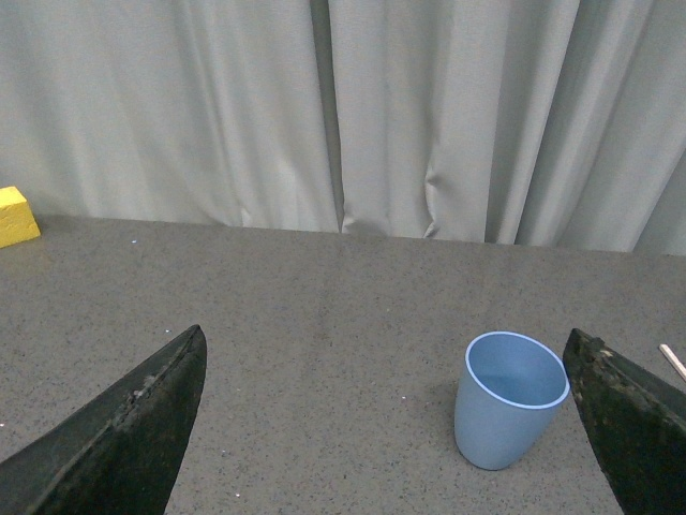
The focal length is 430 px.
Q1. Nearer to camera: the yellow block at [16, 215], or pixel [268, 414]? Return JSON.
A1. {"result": "pixel [268, 414]"}

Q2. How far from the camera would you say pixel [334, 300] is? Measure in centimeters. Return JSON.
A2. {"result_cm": 55.4}

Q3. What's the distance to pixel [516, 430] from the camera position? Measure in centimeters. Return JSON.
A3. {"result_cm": 31.7}

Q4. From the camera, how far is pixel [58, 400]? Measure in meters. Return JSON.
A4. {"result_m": 0.403}

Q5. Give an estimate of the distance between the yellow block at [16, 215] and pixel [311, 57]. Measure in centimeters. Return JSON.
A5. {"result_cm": 47.3}

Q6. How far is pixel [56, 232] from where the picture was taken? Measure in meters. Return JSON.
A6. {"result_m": 0.660}

